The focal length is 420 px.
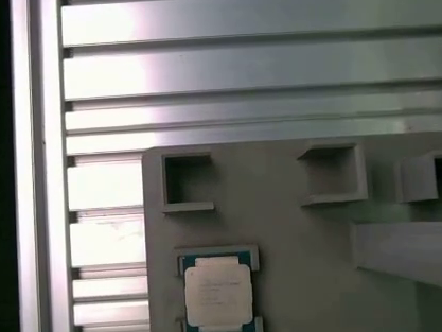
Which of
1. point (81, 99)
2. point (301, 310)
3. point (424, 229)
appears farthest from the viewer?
point (81, 99)

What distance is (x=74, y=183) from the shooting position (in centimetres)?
29.5

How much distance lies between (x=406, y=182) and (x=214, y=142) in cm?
13.3

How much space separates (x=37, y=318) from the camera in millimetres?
279

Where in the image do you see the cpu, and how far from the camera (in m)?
[219,295], 0.266 m

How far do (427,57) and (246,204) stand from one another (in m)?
0.172

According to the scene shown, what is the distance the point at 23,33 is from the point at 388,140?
27.3cm

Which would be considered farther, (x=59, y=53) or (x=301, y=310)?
(x=59, y=53)

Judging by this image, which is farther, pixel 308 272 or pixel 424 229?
pixel 308 272

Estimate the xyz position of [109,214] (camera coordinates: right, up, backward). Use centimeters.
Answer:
(-7.9, -3.5, -29.4)

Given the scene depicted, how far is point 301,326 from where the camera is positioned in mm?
281

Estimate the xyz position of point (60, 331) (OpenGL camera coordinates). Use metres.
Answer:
(-0.111, -0.115, -0.280)

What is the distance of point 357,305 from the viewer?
285 mm

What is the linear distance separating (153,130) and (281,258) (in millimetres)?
128

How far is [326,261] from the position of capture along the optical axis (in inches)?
11.32

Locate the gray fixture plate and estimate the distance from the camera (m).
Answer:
(320, 285), 0.285 m

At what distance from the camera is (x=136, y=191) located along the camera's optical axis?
0.295m

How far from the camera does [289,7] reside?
1.045 feet

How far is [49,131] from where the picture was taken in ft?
0.980
